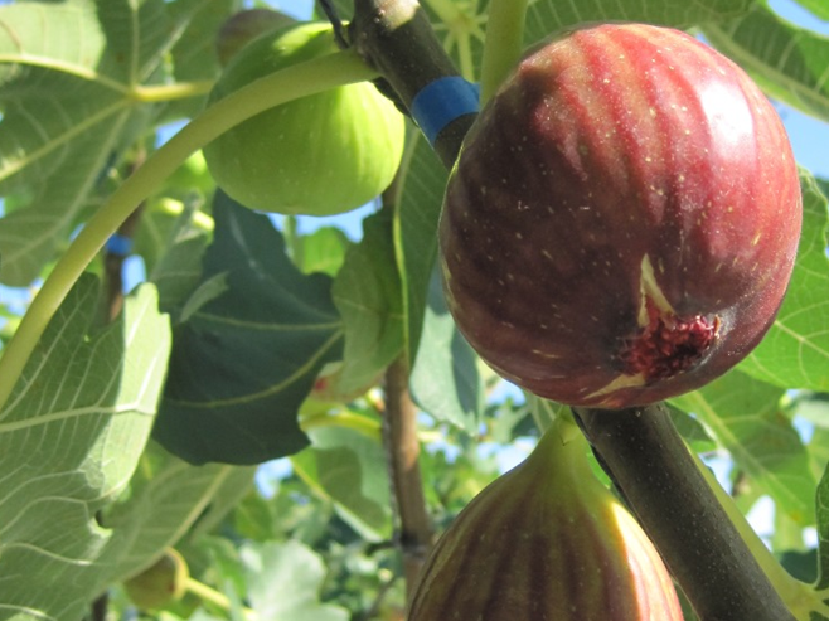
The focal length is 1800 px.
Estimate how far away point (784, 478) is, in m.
0.437
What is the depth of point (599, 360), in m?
0.248
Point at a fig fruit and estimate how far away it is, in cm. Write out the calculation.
Position in the image: (621, 217)
Endpoints: (549, 398), (689, 35)
Size in the image = √((689 − 549)² + (398 − 35)²) = 389 px
Physical size ≈ 5.4 cm
Distance = focal length × physical size ÷ size in the image = 1800 × 5.4 ÷ 389 = 25.0 cm
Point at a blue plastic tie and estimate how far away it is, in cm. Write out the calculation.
Position in the image: (444, 105)
Endpoints: (416, 122), (474, 83)
Size in the image = √((474 − 416)² + (122 − 83)²) = 70 px
Physical size ≈ 1.1 cm
Distance = focal length × physical size ÷ size in the image = 1800 × 1.1 ÷ 70 = 28.3 cm
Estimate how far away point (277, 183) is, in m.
0.360
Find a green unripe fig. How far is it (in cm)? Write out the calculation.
Position in the image: (304, 134)
Endpoints: (223, 71), (379, 192)
Size in the image = √((379 − 223)² + (192 − 71)²) = 197 px
Physical size ≈ 4.0 cm
Distance = focal length × physical size ÷ size in the image = 1800 × 4.0 ÷ 197 = 36.5 cm
